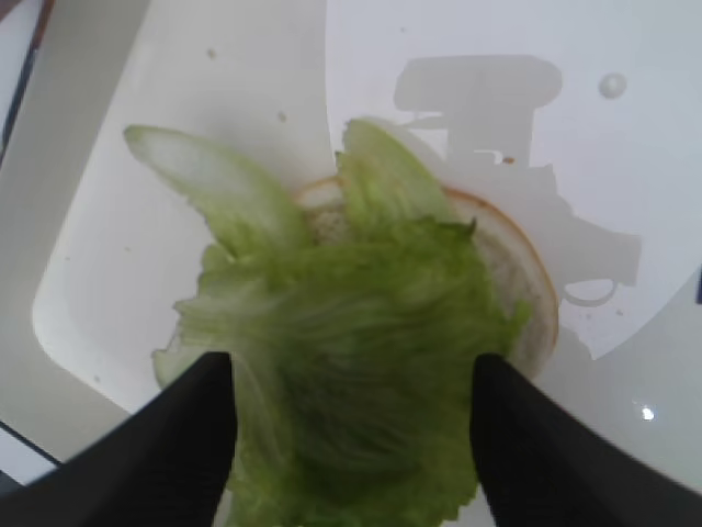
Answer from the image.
What is the depth value of the surface at (653, 324)?
=> Estimated at 14.5 cm.
Estimate the camera's range to the surface at (431, 23).
=> Roughly 13.6 cm from the viewpoint.
Depth reading at the surface at (399, 300)?
=> It's roughly 12.1 cm from the lens.
So how far is the surface at (474, 381) from the surface at (642, 133)?
=> I'd say 7.4 cm.
From the camera, how far is the surface at (474, 381)?
=> 11.6 cm, roughly.
How far does the surface at (14, 161) lie from the point of view of this shot?
=> I'd estimate 15.0 cm.
Depth of the surface at (525, 233) from the viewer?
=> 14.5 cm.
